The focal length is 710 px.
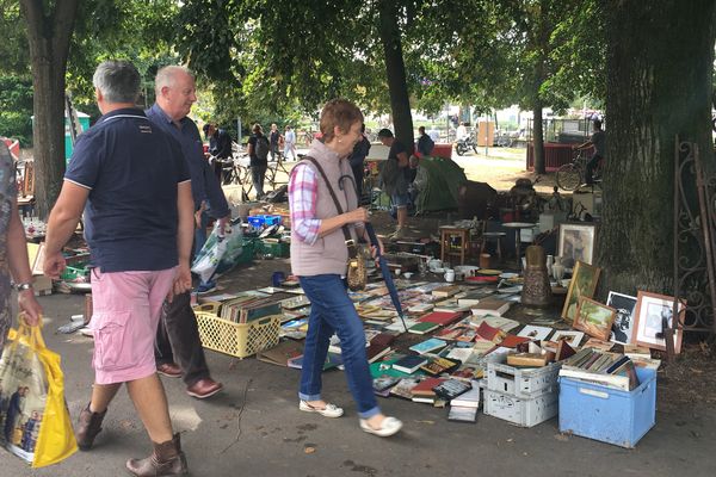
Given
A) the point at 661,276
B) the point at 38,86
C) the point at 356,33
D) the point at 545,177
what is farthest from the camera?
the point at 545,177

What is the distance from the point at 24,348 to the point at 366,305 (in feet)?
14.0

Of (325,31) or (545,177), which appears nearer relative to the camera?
(325,31)

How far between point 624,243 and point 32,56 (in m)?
8.72

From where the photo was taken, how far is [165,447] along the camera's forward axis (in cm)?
346

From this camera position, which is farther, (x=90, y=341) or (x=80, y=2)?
(x=80, y=2)

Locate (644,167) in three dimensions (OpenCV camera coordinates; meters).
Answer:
(2.22, -0.55, 5.54)

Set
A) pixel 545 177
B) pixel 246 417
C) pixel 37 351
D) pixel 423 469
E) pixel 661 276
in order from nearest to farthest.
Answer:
pixel 37 351 → pixel 423 469 → pixel 246 417 → pixel 661 276 → pixel 545 177

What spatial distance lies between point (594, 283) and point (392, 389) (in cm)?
229

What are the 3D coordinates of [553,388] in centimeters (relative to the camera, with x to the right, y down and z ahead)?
(118, 90, 431)

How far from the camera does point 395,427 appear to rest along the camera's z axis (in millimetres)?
4020

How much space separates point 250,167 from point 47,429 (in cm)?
1486

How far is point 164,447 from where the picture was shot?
345 centimetres

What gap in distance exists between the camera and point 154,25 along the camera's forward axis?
15250 millimetres

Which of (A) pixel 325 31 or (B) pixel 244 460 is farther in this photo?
(A) pixel 325 31

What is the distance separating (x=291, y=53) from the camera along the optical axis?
39.7 ft

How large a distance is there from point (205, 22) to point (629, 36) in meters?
5.94

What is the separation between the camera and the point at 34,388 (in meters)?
3.03

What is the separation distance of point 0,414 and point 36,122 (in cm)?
839

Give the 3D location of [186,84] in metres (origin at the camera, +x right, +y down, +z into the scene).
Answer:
(-1.10, -0.99, 4.57)

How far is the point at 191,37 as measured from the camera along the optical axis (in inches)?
385

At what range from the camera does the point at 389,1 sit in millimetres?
11391

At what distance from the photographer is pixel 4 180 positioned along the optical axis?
2922mm
